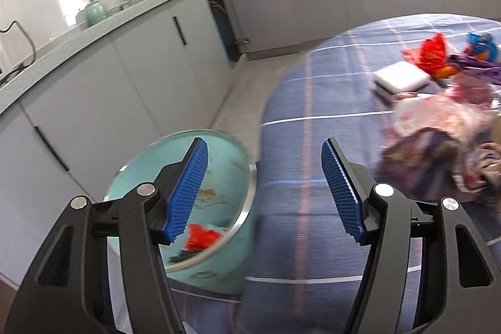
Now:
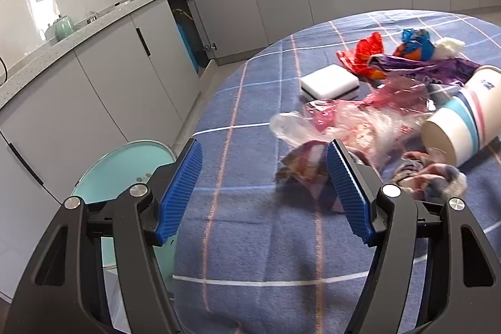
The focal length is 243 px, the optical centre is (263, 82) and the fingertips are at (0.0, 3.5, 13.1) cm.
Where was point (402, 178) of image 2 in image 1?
[487, 164]
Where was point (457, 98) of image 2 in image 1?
out of view
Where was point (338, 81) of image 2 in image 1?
[412, 77]
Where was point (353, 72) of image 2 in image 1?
[422, 70]
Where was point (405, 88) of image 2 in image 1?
[477, 85]
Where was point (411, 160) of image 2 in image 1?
[489, 150]
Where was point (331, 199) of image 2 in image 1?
[427, 187]
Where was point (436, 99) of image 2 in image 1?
[496, 98]
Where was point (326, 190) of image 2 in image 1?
[426, 177]
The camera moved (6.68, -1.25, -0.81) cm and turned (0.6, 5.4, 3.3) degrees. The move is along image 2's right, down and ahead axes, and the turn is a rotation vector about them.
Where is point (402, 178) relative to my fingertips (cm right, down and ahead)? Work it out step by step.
In image 1: (487, 164)
Lens distortion: too large to triangulate
Depth ≈ 14.4 cm
Right of the camera ≈ 10.0 cm
Down from the camera ≈ 6.8 cm
Offset = (right, down, depth) − fingertips = (10.0, 6.8, 14.4) − (0.0, 3.5, 13.1) = (10.0, 3.3, 1.3) cm
Between the fingers? no
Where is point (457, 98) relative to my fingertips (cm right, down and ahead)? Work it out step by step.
In image 1: out of view, so can't triangulate
Depth ≈ 15.5 cm
Right of the camera ≈ 16.3 cm
Down from the camera ≈ 1.3 cm
Offset = (right, down, depth) − fingertips = (16.3, 1.3, 15.5) − (0.0, 3.5, 13.1) = (16.3, -2.2, 2.4) cm
Between the fingers? no
